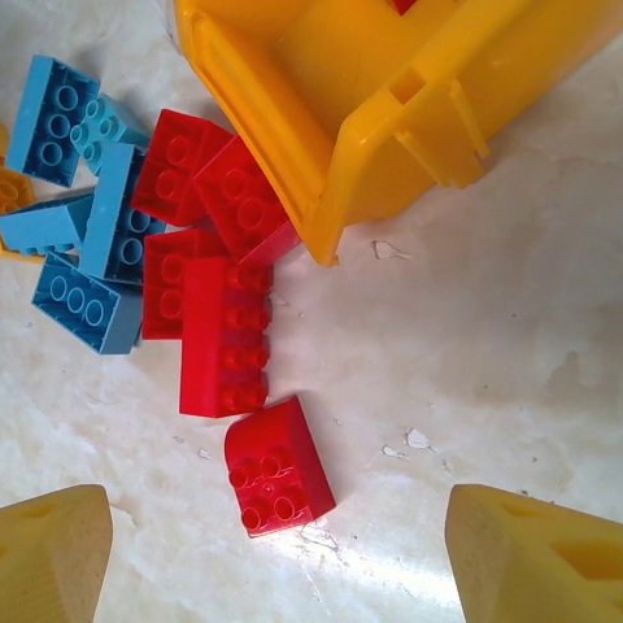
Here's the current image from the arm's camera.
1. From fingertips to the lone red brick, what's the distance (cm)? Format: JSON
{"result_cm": 10.2}
